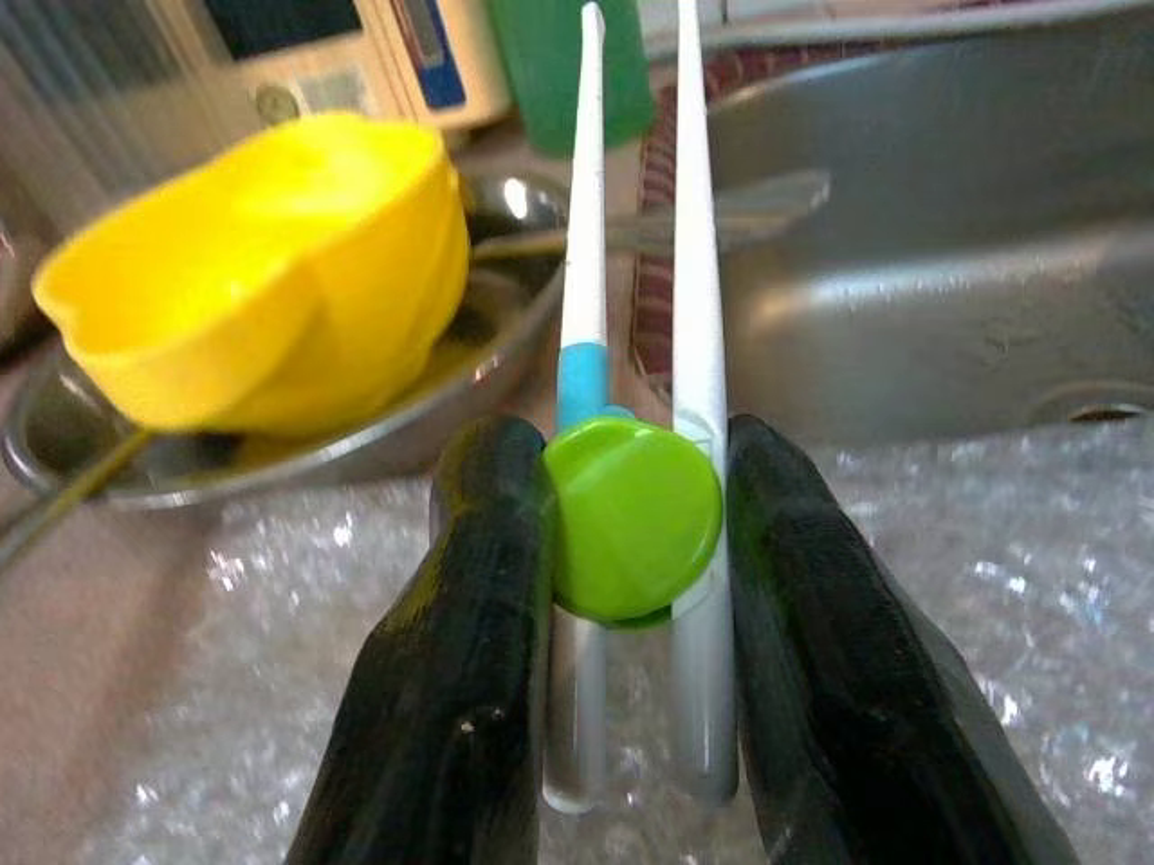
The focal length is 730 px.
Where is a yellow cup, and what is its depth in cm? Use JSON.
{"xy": [271, 292], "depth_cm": 14.2}
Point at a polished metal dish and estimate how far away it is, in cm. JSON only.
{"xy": [62, 424], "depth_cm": 18.7}
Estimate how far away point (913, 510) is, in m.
0.120
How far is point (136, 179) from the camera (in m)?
0.279
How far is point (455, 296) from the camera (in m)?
0.192
